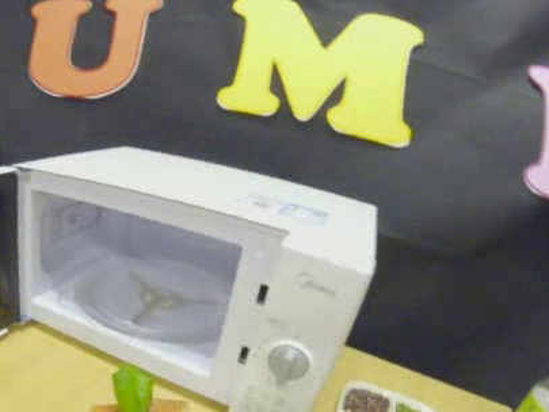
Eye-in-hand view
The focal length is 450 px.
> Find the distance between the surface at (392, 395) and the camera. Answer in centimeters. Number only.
56
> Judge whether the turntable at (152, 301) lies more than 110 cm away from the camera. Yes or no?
no
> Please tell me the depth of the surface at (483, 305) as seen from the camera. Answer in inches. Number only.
29
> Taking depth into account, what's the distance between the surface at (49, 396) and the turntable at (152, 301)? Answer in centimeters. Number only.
23
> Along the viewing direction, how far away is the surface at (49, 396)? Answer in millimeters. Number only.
387
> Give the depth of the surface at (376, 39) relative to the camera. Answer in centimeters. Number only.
74
